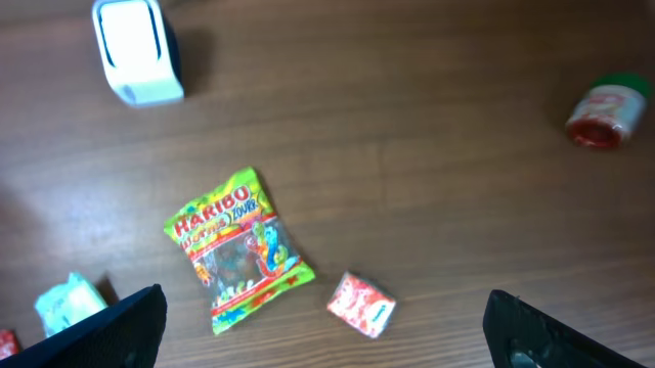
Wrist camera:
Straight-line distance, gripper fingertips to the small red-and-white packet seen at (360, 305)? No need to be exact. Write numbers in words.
Thirty-four centimetres

